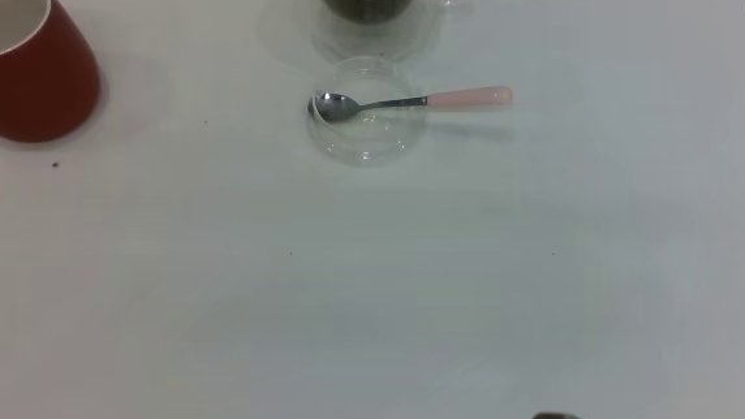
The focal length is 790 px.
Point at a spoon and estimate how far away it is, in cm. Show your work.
Location: (336, 108)
Endpoints: (307, 108), (512, 101)
Apparent size = √((512 - 307)² + (108 - 101)²) = 205 px
Real size ≈ 15.3 cm
Distance from the camera = focal length × real size / apparent size = 790 × 15.3 / 205 = 59.0 cm
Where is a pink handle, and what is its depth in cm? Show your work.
Location: (482, 96)
Endpoints: (427, 101), (511, 94)
Apparent size = √((511 - 427)² + (101 - 94)²) = 84 px
Real size ≈ 6.4 cm
Distance from the camera = focal length × real size / apparent size = 790 × 6.4 / 84 = 60.2 cm
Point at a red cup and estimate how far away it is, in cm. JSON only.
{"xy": [50, 83], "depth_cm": 52.3}
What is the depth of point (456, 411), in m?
0.480
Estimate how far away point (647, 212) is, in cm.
54.6
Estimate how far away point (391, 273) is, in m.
0.528
